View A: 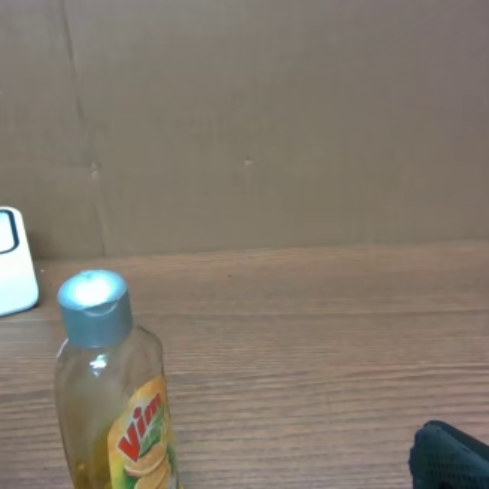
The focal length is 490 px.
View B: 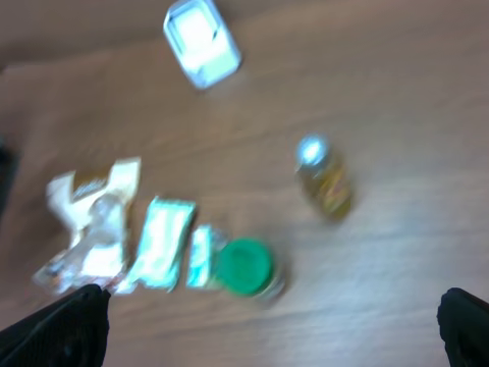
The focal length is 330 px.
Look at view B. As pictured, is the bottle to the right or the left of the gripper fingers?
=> right
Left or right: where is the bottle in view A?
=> left
